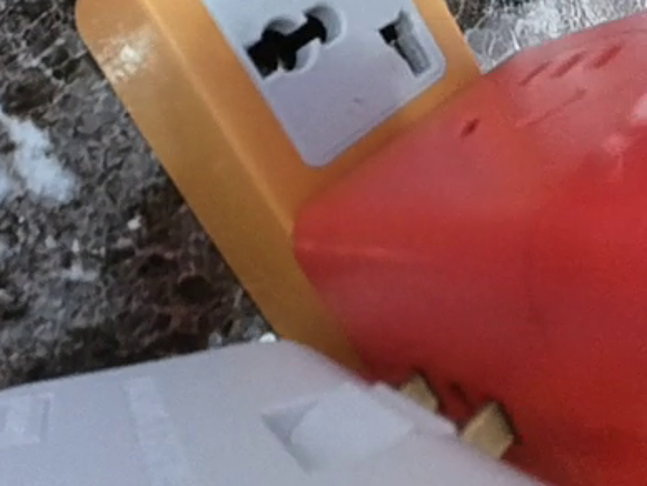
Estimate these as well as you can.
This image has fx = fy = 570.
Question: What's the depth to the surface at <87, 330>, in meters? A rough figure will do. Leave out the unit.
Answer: 0.09

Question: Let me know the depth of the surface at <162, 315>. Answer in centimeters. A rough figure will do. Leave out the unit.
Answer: 10

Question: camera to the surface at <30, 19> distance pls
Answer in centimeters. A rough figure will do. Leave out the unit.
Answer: 9

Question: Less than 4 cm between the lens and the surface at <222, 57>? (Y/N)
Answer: N.

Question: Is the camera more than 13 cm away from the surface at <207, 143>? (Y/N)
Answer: N.

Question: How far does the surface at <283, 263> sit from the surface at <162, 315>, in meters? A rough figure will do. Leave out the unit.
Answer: 0.03

